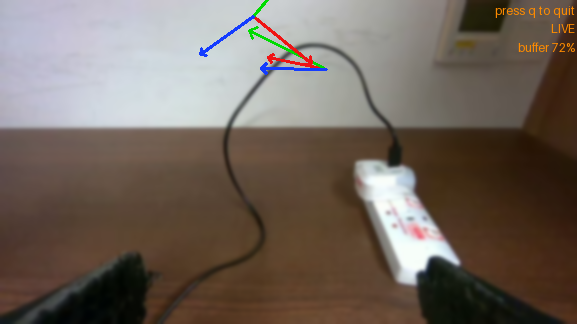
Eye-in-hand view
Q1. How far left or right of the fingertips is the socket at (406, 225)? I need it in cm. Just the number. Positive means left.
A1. -13.0

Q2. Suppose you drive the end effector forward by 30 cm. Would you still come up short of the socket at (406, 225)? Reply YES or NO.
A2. NO

